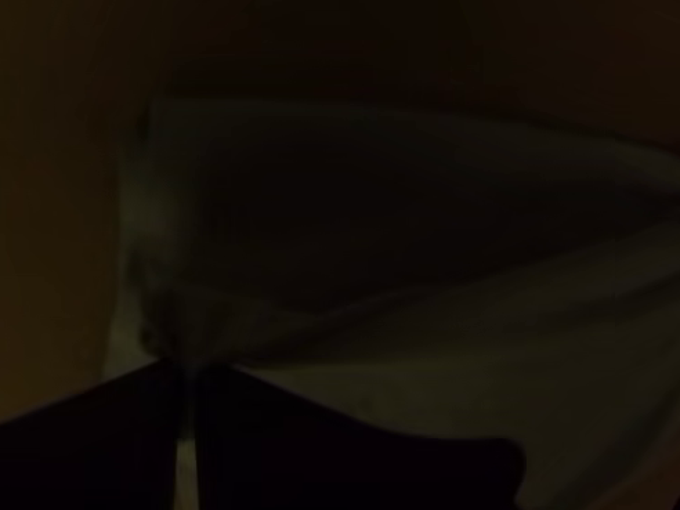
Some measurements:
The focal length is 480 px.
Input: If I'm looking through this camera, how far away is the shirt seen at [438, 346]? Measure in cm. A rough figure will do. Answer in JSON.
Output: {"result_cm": 17}
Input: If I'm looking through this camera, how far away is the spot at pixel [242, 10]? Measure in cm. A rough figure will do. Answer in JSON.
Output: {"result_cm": 17}
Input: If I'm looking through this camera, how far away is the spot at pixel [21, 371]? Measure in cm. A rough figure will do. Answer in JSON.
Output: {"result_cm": 13}
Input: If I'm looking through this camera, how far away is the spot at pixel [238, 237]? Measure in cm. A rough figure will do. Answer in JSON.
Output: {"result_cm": 14}
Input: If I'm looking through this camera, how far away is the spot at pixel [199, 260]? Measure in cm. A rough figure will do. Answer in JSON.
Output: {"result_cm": 14}
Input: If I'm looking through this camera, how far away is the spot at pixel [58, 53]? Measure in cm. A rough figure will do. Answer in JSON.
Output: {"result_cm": 14}
